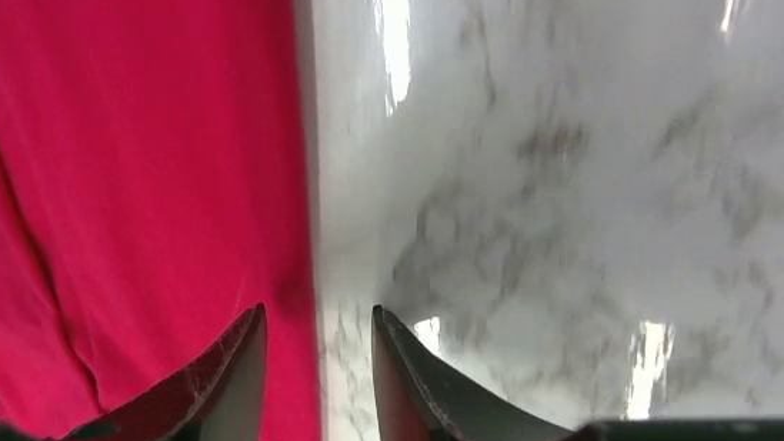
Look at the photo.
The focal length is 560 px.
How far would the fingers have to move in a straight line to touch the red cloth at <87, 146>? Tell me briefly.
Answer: The fingertips are 83 mm from the red cloth.
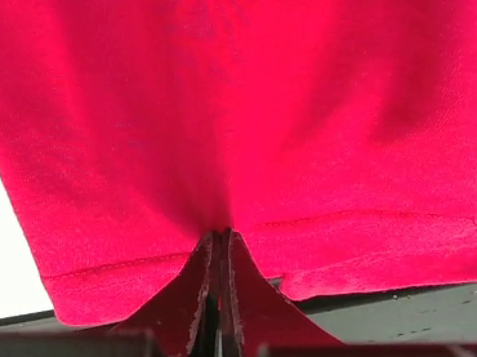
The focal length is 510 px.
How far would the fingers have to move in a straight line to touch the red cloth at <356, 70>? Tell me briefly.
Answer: The fingertips are 62 mm from the red cloth.
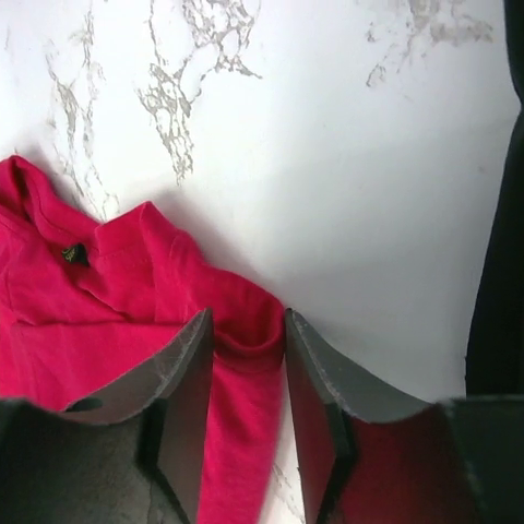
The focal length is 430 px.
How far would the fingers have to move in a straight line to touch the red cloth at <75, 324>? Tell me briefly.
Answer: The fingertips are 114 mm from the red cloth at <75, 324>.
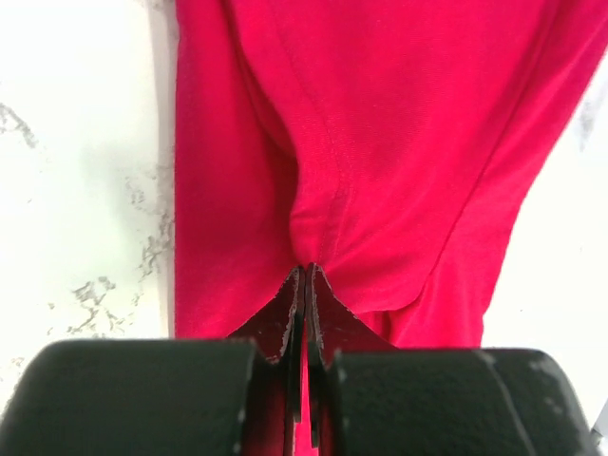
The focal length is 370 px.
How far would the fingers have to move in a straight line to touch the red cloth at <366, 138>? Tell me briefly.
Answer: The fingertips are 62 mm from the red cloth.
